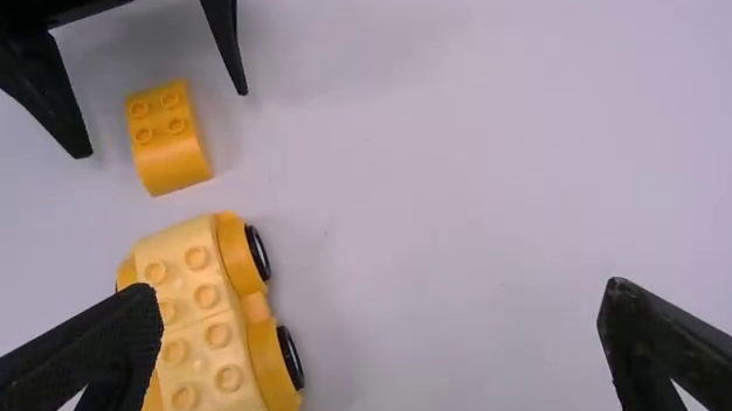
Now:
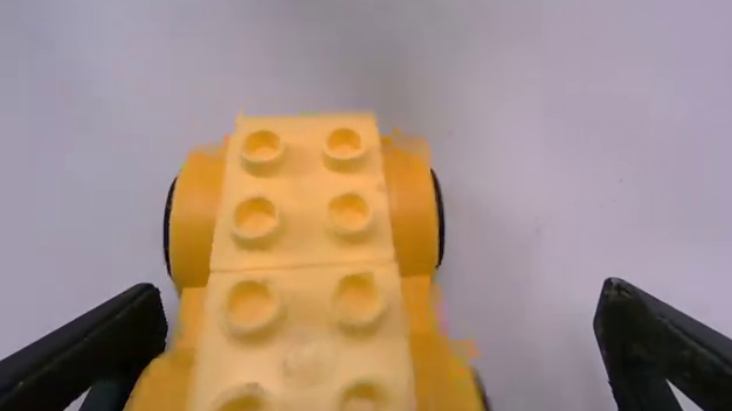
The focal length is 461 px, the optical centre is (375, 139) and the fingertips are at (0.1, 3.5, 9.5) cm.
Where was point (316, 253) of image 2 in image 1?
[194, 318]
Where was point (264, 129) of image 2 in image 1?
[152, 262]
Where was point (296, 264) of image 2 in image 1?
[186, 324]
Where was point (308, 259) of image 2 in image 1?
[192, 322]
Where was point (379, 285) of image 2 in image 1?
[224, 324]
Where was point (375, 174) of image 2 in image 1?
[214, 264]
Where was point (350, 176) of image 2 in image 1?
[201, 271]
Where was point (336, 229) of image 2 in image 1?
[201, 304]
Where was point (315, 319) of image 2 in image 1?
[200, 348]
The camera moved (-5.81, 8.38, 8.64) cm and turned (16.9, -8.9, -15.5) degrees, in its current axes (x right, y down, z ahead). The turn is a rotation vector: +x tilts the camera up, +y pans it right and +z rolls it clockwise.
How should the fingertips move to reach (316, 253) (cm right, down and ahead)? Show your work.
In image 1: (194, 318)
Lens distortion: small
With the camera's turn undone = (194, 318) rotated by (-16.9, 8.9, 15.5) degrees = (187, 426)
Disparity in y = 426 − 253 = 173 px
Pixels from centre = 426 − 139 = 287 px
Depth = (focal length × move down − pixels from centre × move ahead) / disparity = (461 × 8.38 − 287 × 8.64) / 173 = (3863.18 − 2479.68) / 173 = 1383.5 / 173 = 8.0 cm
Right of the camera = (x − centre x) × depth / focal length = (316 − 375) × 8.0 / 461 = -1.0 cm
Down from the camera = (y − centre y) × depth / focal length = (253 − 139) × 8.0 / 461 = 2.0 cm
Offset = (right, down, depth) − fingertips = (-1.0, 2.0, 8.0) − (0.1, 3.5, 9.5) = (-1.1, -1.5, -1.5) cm
Between the fingers? no
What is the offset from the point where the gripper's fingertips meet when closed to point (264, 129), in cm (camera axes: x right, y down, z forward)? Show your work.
In image 1: (152, 262)
Lens distortion: small
With the camera's turn undone = (152, 262) rotated by (-16.9, 8.9, 15.5) degrees = (172, 347)
Disparity in y = 347 − 129 = 218 px
Pixels from centre = 347 − 139 = 208 px
Depth = (focal length × move down − pixels from centre × move ahead) / disparity = (461 × 8.38 − 208 × 8.64) / 218 = (3863.18 − 1797.12) / 218 = 2066.06 / 218 = 9.5 cm
Right of the camera = (x − centre x) × depth / focal length = (264 − 375) × 9.5 / 461 = -2.3 cm
Down from the camera = (y − centre y) × depth / focal length = (129 − 139) × 9.5 / 461 = -0.2 cm
Offset = (right, down, depth) − fingertips = (-2.3, -0.2, 9.5) − (0.1, 3.5, 9.5) = (-2.4, -3.7, 0.0) cm
Between the fingers? no
